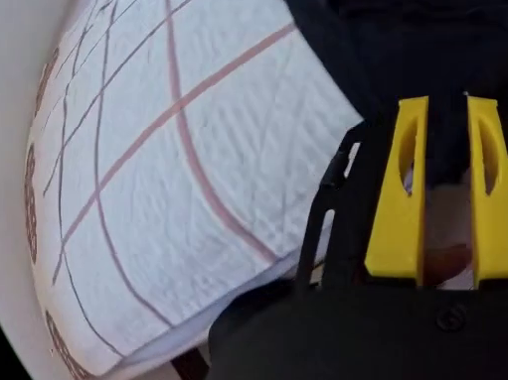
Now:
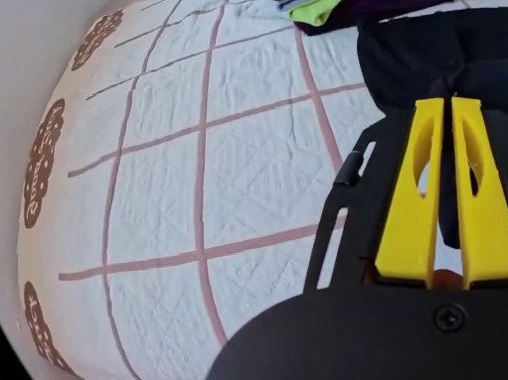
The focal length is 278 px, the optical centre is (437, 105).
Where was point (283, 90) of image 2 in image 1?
[149, 27]
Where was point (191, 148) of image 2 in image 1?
[93, 113]
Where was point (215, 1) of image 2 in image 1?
out of view
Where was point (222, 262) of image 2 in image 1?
[107, 195]
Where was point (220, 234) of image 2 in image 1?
[105, 171]
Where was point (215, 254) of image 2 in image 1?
[103, 190]
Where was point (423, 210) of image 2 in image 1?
moved
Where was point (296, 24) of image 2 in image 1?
out of view
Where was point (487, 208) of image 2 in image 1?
moved
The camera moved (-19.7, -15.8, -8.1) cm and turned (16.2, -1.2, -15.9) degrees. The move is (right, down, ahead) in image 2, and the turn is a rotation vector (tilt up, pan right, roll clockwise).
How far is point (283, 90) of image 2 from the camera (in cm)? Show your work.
Same point in image 1: (149, 27)
Lens distortion: too large to triangulate
Depth ≈ 47.0 cm
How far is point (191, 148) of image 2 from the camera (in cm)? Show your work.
Same point in image 1: (93, 113)
Lens distortion: too large to triangulate
Depth ≈ 36.4 cm
